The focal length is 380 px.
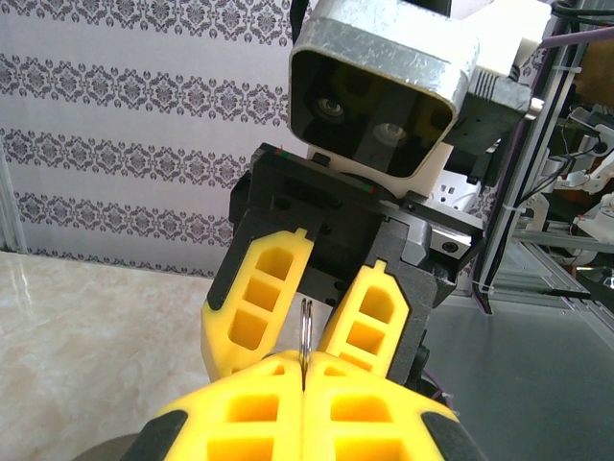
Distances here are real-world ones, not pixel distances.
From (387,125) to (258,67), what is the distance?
0.61 meters

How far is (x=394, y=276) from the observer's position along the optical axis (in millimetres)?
128

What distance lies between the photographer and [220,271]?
12.3cm

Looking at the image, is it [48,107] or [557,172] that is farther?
[48,107]

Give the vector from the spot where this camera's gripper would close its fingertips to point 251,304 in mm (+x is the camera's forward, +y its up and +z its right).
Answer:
(27, 11, -16)

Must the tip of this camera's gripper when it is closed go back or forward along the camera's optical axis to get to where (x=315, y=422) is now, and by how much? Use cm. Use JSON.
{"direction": "back", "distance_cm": 3.2}

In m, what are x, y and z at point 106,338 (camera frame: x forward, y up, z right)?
(0.586, -0.164, -0.304)

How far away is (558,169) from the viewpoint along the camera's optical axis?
0.67 m

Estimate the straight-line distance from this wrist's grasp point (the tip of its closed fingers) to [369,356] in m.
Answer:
0.03

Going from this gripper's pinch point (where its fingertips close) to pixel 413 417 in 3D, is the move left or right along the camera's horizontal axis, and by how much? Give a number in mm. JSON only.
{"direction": "right", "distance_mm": 18}

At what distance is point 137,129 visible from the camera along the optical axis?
0.72m

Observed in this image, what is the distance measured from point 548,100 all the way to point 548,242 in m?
0.66

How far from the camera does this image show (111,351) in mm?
565

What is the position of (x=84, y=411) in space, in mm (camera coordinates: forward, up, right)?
(471, -224, -272)

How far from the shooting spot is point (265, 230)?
0.13m

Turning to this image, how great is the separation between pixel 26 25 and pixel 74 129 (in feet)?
0.59

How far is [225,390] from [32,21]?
2.728 feet

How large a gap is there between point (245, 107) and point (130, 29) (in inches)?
9.05

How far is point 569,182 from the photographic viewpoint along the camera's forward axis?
1031 mm

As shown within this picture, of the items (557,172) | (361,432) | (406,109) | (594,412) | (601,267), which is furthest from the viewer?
(601,267)

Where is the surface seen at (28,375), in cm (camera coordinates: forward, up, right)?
(50.9, -19.3, -37.2)

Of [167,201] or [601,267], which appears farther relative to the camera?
[601,267]

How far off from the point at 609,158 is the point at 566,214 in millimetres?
288

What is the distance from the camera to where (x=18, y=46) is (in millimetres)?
666

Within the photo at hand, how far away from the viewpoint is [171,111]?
0.70m

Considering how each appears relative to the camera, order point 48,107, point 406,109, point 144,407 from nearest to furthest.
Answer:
point 406,109 → point 144,407 → point 48,107
